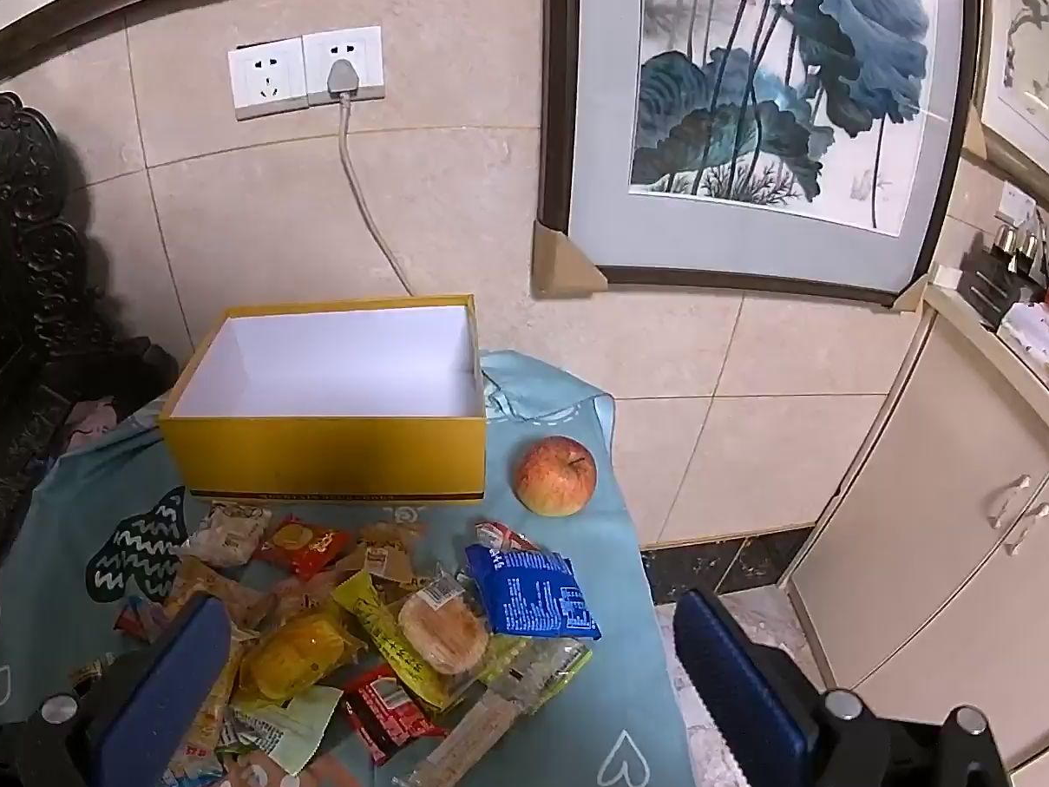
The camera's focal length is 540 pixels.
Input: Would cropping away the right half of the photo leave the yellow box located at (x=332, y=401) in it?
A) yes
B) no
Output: A
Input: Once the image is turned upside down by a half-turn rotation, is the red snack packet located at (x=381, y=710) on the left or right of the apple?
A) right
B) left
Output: A
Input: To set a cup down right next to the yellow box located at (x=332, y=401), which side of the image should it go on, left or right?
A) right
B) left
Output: B
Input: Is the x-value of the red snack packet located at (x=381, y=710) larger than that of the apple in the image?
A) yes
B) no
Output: B
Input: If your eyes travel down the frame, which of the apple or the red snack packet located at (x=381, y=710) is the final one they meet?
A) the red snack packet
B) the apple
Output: A
